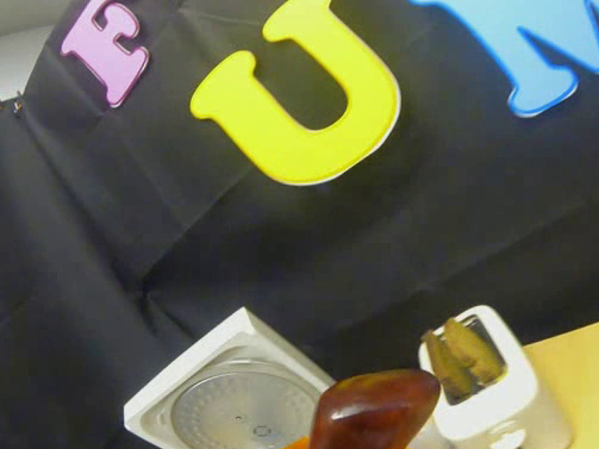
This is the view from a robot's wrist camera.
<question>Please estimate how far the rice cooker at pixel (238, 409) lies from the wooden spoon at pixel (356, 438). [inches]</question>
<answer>Approx. 14.2 in</answer>
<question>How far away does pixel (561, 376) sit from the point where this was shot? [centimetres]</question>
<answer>Approx. 41.9 cm</answer>
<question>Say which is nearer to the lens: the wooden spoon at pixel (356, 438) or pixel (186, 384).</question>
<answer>The wooden spoon at pixel (356, 438)</answer>
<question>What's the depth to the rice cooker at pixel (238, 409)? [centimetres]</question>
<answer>Approx. 37.6 cm</answer>
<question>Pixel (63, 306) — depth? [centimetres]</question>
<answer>Approx. 90.1 cm</answer>
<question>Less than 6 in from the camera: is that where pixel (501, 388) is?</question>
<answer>No</answer>
